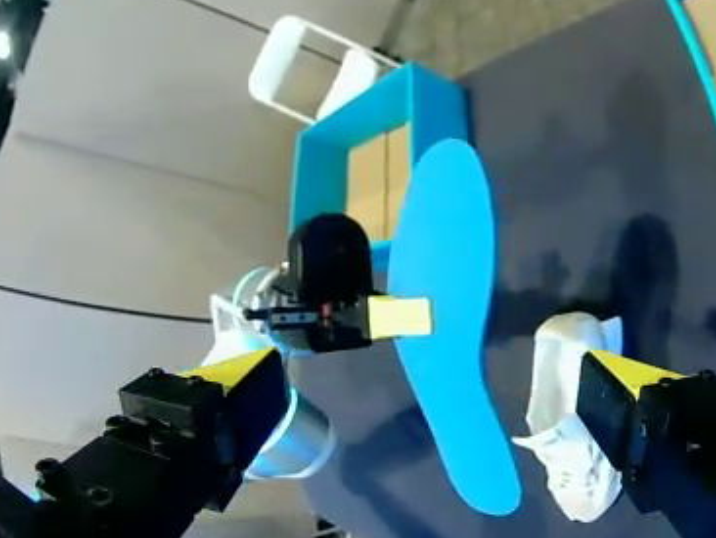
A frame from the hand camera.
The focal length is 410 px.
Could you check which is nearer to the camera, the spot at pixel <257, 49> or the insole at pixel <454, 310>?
the insole at pixel <454, 310>
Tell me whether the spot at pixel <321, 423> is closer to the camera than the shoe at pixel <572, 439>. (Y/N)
N
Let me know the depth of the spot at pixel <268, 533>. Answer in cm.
196.7 centimetres
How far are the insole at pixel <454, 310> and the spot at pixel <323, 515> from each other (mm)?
987 millimetres
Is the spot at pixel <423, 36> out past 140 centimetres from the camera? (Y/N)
Y
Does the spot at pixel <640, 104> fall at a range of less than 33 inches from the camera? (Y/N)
Y
